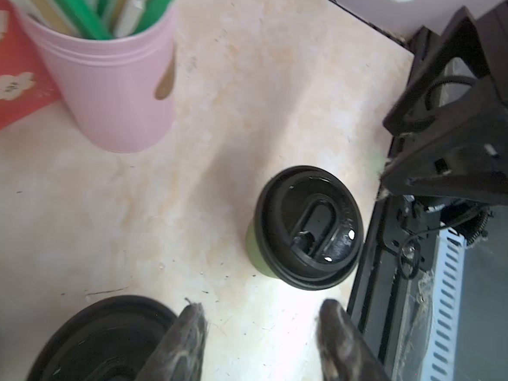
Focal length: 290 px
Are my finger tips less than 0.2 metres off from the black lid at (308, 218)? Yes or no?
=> Yes.
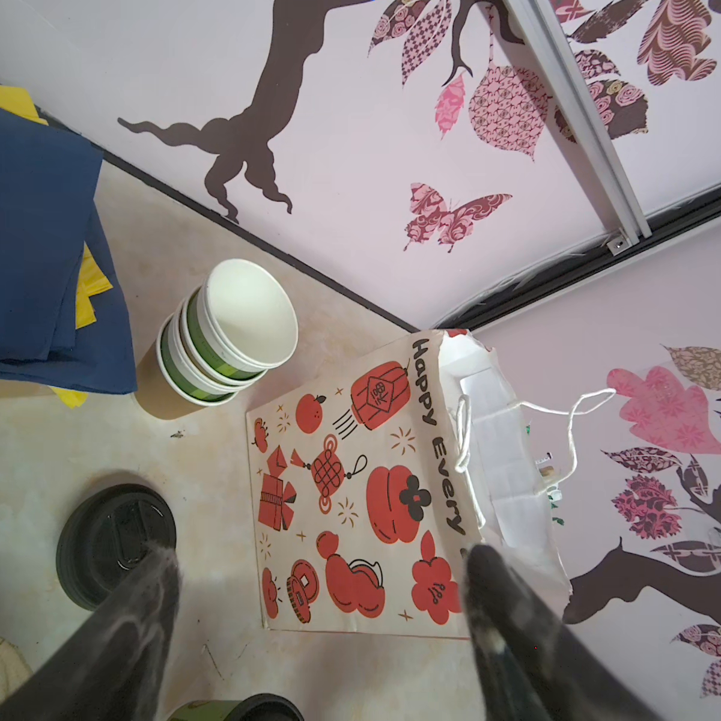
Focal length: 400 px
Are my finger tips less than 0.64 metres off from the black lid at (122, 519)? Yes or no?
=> Yes.
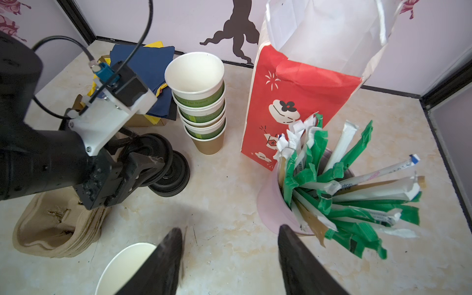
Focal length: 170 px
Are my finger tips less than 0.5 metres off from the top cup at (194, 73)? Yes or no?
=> Yes.
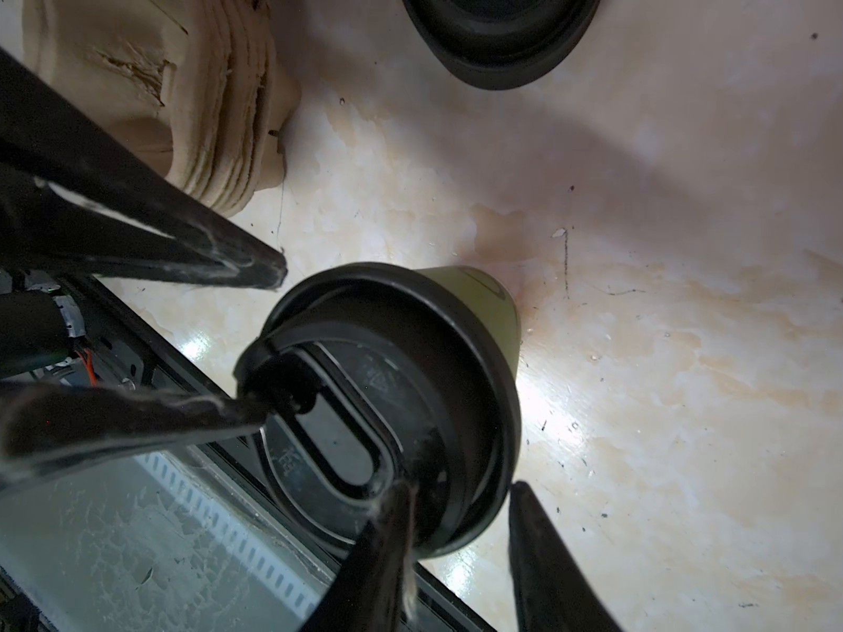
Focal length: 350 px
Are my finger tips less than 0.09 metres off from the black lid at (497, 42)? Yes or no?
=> No.
